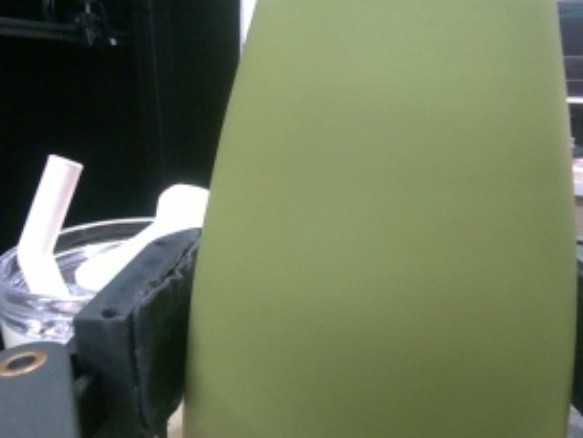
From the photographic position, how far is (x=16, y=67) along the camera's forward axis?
112.2 centimetres

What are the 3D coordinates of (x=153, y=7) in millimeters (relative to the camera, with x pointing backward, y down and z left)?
(-1263, -560, 364)

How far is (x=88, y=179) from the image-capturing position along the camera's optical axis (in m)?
1.318

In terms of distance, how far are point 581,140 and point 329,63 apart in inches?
74.57

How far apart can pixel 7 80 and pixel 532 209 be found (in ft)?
4.237

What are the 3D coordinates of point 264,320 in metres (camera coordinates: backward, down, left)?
(-0.064, 0.014, 0.004)

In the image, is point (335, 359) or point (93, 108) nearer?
point (335, 359)

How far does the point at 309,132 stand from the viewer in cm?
6.2

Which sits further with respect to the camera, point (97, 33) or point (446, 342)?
point (97, 33)

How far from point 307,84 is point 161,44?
1.369m

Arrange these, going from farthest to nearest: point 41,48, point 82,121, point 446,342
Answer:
point 82,121, point 41,48, point 446,342

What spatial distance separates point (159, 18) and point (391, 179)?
4.545 feet

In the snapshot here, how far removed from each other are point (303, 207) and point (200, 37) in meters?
1.397

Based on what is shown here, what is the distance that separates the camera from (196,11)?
1.311 m

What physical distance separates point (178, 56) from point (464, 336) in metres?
1.395

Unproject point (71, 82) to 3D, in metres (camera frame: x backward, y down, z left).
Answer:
(-1.232, -0.349, 0.560)

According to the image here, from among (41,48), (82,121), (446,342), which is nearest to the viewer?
(446,342)

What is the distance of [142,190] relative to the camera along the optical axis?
1.455 metres

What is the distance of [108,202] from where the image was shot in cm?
137.8

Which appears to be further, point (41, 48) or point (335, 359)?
point (41, 48)

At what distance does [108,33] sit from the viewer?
1247mm

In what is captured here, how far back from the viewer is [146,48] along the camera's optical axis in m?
1.300

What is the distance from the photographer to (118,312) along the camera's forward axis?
0.070 m
